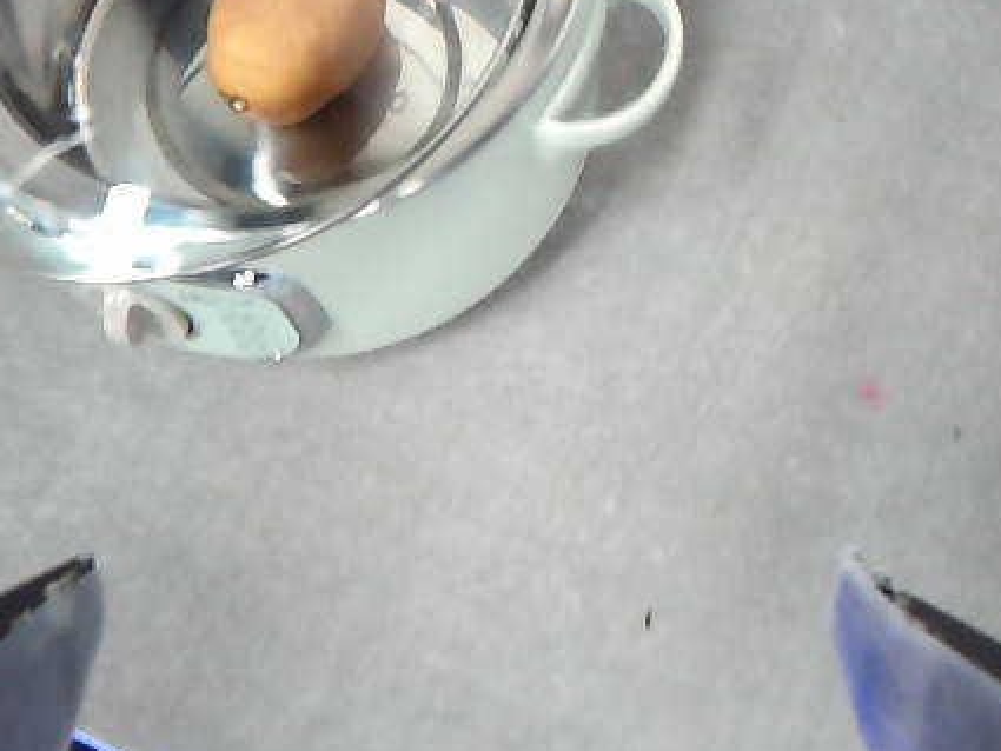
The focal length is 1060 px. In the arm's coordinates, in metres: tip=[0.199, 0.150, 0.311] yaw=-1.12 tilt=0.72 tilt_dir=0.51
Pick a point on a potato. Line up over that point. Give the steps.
Potato: pixel (295, 10)
Where the gripper would land: (520, 709)
Error right in the picture ≈ -0.081 m
Error up in the picture ≈ 0.237 m
Picture right, in the arm's axes = (cos(yaw), sin(yaw)) = (cos(-1.12), sin(-1.12)) = (0.436, -0.900)
Picture up, in the arm's axes = (-sin(yaw), cos(yaw)) = (0.900, 0.436)
Move = error right · picture right + error up · picture up = -0.081 · (0.436, -0.900) + 0.237 · (0.900, 0.436) = (0.178, 0.176) m
New position = tip + move = (0.199, 0.150) + (0.178, 0.176) = (0.377, 0.326) m
Distance to move = √(0.178² + 0.176²) = 0.250 m
Already lined up (within 0.02 m)? 0.250 ≥ 0.02, so no
